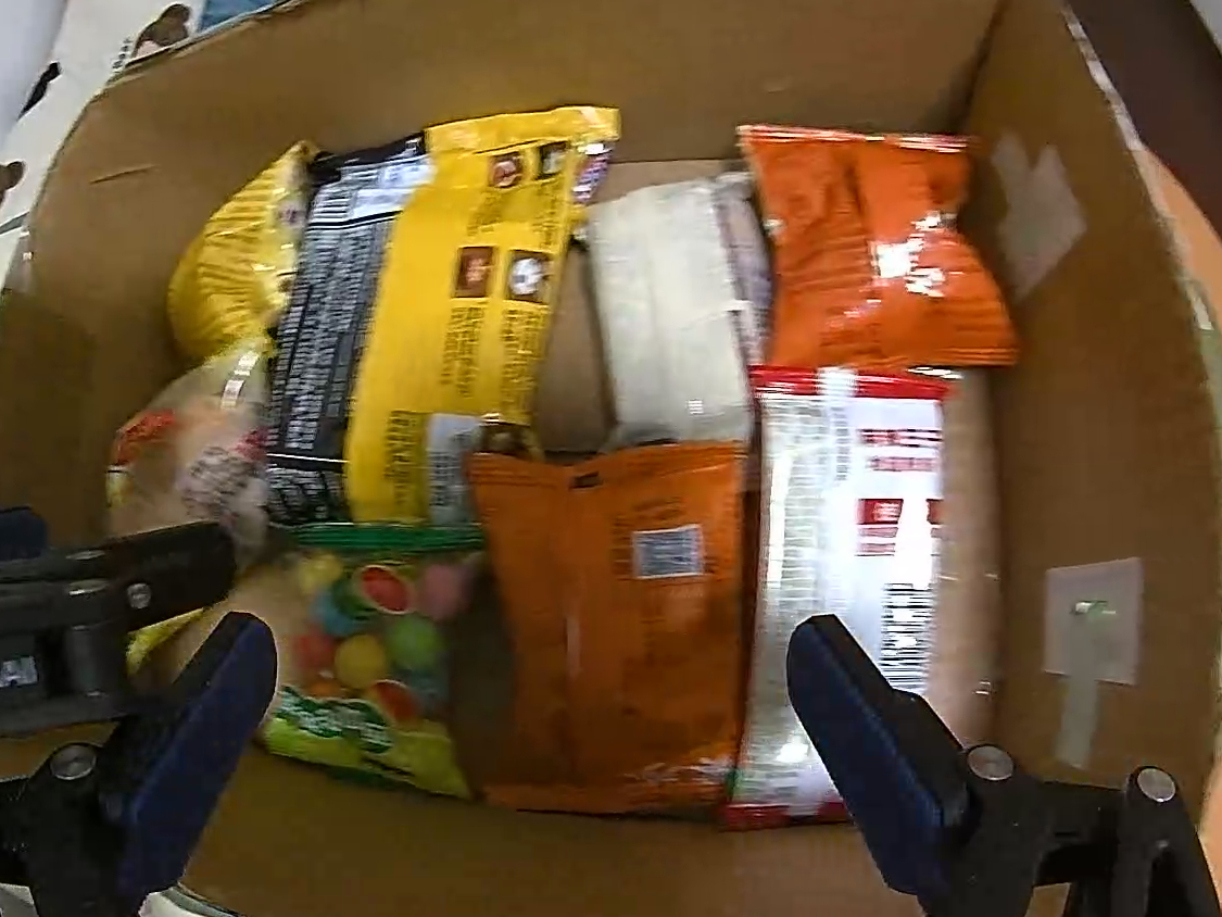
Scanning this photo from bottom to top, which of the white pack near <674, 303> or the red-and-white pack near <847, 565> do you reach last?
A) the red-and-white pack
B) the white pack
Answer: B
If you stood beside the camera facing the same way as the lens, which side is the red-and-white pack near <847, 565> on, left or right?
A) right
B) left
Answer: A
